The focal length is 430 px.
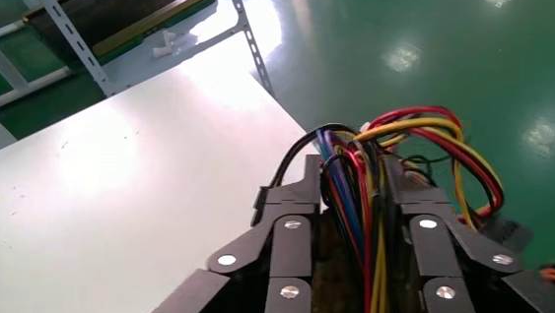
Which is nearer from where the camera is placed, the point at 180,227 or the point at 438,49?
the point at 180,227

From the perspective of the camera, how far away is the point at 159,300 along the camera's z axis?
0.501 m

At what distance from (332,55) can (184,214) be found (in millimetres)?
1485

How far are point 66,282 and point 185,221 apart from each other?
0.157m

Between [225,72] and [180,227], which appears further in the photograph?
[225,72]

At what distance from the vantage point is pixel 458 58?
5.450 ft

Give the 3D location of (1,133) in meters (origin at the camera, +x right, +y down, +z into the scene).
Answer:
(-0.763, -0.064, 1.281)

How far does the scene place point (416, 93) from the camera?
159.2 cm

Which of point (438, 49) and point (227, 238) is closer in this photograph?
point (227, 238)

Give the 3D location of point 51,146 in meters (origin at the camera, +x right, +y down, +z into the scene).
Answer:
(-0.366, -0.017, 0.744)

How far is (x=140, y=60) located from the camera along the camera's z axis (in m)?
1.438

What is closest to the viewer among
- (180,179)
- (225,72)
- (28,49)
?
(180,179)

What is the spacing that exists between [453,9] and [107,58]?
1.479m

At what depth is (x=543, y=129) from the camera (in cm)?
131.5

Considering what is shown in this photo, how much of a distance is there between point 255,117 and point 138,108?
0.219 m

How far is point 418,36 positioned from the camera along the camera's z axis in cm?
183.9

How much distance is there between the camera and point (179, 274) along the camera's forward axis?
0.517 meters

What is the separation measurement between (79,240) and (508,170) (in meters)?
1.166

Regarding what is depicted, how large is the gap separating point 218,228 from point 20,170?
378 millimetres

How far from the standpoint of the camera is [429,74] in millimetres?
1646

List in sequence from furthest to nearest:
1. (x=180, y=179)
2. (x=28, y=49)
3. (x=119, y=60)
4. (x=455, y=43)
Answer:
(x=28, y=49) → (x=455, y=43) → (x=119, y=60) → (x=180, y=179)

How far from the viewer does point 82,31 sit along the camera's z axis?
5.157 feet

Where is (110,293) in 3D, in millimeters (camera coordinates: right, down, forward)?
(-194, 162, 524)
